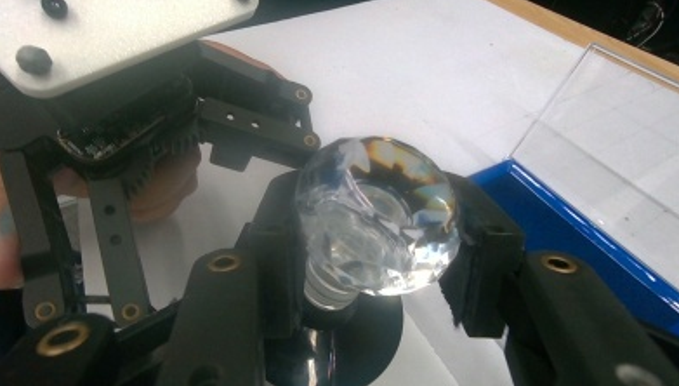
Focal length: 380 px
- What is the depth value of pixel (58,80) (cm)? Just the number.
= 9.5
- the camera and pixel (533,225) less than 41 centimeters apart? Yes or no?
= Yes
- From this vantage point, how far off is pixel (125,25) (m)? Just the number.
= 0.101
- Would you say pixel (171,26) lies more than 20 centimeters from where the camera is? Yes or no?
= No
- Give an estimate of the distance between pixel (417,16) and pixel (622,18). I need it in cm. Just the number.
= 154.2
